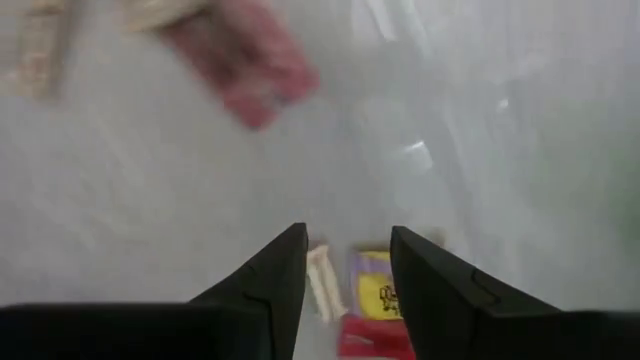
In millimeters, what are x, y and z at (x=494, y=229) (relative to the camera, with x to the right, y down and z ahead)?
(128, 35, 239)

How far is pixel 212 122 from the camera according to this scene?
0.651 ft

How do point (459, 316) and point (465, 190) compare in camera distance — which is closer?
point (459, 316)

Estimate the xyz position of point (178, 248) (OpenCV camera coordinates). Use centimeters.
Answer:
(-10.6, 5.0, 24.1)

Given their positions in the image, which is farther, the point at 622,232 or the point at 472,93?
the point at 622,232

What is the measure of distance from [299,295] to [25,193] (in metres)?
0.234

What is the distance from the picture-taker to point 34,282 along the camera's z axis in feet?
0.829

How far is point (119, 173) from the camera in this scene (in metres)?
0.213

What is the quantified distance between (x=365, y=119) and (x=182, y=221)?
0.478 ft

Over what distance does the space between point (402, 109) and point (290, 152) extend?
74mm

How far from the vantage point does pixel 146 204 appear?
224mm

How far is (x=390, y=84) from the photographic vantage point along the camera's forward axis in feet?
0.625

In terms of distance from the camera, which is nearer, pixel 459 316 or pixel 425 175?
pixel 459 316

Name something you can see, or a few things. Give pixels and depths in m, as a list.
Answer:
- yellow packet (372,291): 0.260 m

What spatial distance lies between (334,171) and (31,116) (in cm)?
18.8

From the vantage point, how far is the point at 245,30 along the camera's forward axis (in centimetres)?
17.3

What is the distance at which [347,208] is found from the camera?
22.8 centimetres

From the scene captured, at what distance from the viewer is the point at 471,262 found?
253mm
